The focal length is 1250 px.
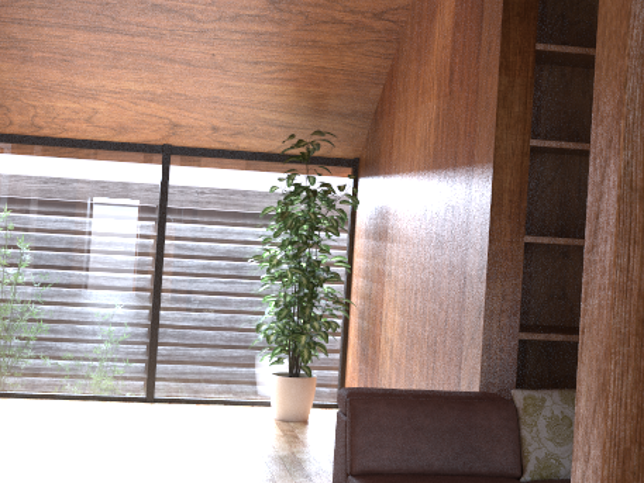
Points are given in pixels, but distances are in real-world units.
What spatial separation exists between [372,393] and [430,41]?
213 centimetres

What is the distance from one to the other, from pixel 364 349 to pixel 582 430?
576 centimetres

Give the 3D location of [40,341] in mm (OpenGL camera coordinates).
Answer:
(-1670, -590, -7553)

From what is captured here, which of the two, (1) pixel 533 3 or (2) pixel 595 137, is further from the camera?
(1) pixel 533 3

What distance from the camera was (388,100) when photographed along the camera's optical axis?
6961 millimetres

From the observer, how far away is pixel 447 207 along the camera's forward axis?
18.0 feet

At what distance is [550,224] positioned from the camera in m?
5.30

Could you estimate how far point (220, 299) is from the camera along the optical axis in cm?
770

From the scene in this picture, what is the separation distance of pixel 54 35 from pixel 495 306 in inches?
122

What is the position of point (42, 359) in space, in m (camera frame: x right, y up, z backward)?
(-1.65, -0.70, -7.56)

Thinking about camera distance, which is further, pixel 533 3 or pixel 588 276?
pixel 533 3

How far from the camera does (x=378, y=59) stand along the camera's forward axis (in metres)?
6.91

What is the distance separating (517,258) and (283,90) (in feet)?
8.75

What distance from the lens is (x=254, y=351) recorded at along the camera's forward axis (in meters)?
7.74

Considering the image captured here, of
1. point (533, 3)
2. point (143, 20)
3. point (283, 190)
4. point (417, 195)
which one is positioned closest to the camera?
point (533, 3)

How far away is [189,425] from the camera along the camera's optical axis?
272 inches

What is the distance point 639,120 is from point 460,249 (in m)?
3.84

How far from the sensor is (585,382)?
58.3 inches

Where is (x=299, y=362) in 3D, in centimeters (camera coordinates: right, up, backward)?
(-13, -71, -742)

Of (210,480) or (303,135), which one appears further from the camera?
(303,135)

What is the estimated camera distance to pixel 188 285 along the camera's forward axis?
7.67 m

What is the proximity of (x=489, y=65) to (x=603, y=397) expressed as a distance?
3649 millimetres

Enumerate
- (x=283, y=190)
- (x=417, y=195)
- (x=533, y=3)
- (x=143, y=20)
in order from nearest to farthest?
(x=533, y=3) < (x=417, y=195) < (x=143, y=20) < (x=283, y=190)
